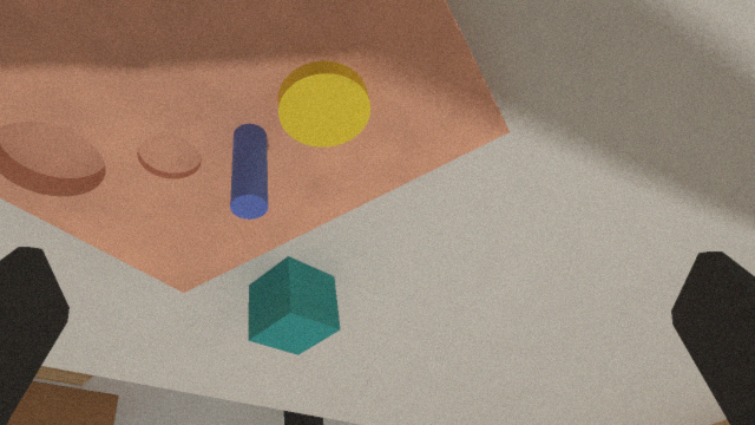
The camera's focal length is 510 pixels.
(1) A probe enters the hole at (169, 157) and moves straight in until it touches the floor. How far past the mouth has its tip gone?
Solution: 0.003 meters.
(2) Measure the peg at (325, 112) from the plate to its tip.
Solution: 0.007 meters.
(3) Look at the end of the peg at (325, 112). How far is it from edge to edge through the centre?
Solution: 0.031 meters.
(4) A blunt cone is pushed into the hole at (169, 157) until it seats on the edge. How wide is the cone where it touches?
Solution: 0.022 meters.
